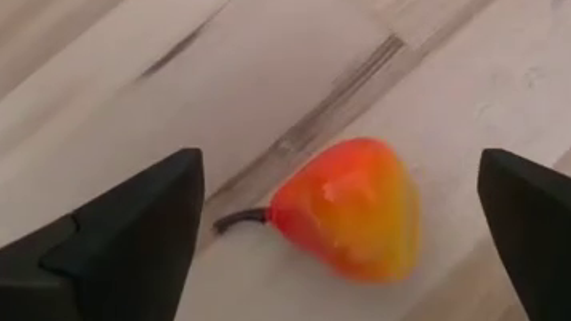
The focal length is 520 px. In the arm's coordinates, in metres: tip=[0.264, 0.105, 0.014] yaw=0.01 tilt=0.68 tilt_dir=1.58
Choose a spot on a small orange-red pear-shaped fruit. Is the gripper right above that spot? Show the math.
Small orange-red pear-shaped fruit: pixel (344, 210)
Where the gripper would land: (346, 176)
Gap right in the picture ≈ -0.001 m
Gap up in the picture ≈ -0.007 m
Picture right, in the arm's axes = (cos(yaw), sin(yaw)) = (cos(0.01), sin(0.01)) = (1.000, 0.010)
Picture up, in the arm's axes = (-sin(yaw), cos(yaw)) = (-0.010, 1.000)
Move = gap right · picture right + gap up · picture up = -0.001 · (1.000, 0.010) + (-0.007) · (-0.010, 1.000) = (-0.001, -0.007) m
Target = tip + move = (0.264, 0.105) + (-0.001, -0.007) = (0.263, 0.098) m
Length of the move = √((-0.001)² + (-0.007)²) = 0.007 m
Lined up (within 0.02 m)? 0.007 < 0.02, so yes
